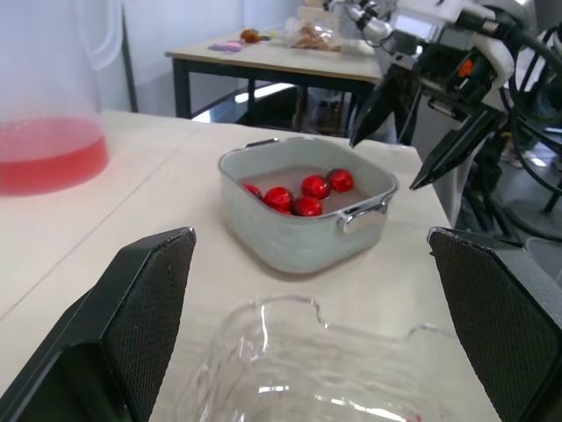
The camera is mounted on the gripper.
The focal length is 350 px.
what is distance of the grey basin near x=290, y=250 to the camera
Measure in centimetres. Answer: I'd estimate 30.2 centimetres.
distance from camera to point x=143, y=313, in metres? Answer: I'd say 0.067 metres.
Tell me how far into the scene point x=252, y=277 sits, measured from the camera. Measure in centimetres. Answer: Approximately 31.9 centimetres.
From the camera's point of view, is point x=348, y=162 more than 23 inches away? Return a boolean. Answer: False
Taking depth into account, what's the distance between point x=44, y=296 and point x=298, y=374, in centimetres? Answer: Best guess: 21.8 centimetres.
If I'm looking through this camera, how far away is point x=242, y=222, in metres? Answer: Point x=242, y=222 sits about 0.332 metres away.
